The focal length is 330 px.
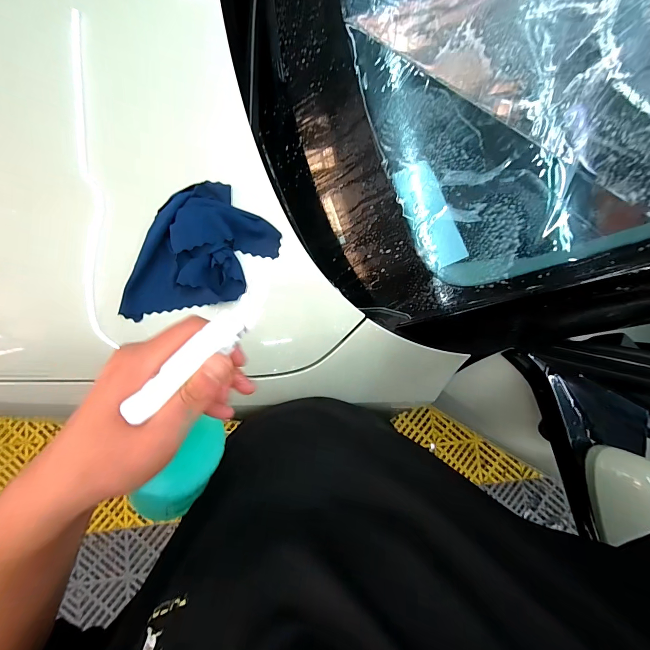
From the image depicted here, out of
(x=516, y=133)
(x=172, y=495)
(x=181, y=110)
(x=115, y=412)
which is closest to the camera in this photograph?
(x=115, y=412)

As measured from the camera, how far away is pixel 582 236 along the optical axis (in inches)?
13.53

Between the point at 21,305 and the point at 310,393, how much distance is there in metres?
1.56

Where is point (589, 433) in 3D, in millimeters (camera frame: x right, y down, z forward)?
(347, 140, 452)

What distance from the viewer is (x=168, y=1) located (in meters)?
1.55

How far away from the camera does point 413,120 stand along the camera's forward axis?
38.9cm

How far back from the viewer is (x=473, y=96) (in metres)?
0.36

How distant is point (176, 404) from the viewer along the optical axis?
19.0 centimetres

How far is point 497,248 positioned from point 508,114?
0.14 m

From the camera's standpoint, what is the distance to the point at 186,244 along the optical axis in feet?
1.36

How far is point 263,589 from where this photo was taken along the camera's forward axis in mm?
225

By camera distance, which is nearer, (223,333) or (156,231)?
(223,333)

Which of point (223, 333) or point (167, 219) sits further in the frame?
point (167, 219)

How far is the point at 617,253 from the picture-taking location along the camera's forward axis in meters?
0.33

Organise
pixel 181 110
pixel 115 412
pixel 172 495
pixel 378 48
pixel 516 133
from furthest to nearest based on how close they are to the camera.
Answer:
1. pixel 181 110
2. pixel 378 48
3. pixel 516 133
4. pixel 172 495
5. pixel 115 412

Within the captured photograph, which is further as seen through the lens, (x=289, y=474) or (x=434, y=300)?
(x=434, y=300)

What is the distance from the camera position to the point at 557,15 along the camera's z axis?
30.6 cm

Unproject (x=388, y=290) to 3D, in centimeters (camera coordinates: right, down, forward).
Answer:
(8.6, -4.9, 45.4)

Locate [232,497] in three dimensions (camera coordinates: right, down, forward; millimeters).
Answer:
(-96, 175, 342)

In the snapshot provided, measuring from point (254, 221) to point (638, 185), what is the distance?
0.41 m

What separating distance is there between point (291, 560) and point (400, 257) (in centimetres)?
34.5

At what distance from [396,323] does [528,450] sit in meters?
0.38

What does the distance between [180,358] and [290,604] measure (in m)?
0.17
